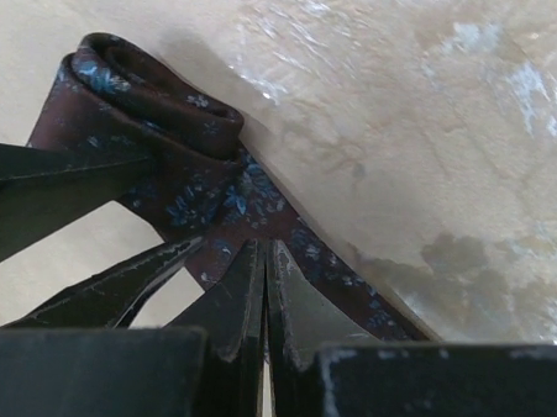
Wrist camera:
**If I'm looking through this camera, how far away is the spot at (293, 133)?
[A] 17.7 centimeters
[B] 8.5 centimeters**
[A] 17.7 centimeters

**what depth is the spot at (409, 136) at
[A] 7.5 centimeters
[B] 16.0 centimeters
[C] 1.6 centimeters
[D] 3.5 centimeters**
[B] 16.0 centimeters

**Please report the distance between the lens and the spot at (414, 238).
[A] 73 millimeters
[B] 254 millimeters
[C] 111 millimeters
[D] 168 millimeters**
[D] 168 millimeters

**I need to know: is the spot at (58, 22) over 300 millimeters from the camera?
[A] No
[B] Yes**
[A] No

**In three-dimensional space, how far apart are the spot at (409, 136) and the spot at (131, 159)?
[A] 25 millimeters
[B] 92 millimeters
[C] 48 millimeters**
[B] 92 millimeters

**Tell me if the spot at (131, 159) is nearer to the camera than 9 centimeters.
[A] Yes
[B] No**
[B] No

